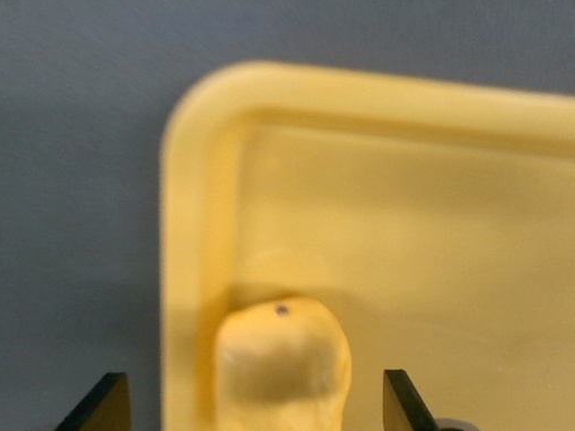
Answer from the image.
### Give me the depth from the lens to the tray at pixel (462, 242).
about 196 millimeters

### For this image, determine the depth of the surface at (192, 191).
about 166 millimeters

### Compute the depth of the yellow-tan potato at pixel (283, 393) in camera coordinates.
about 178 millimeters

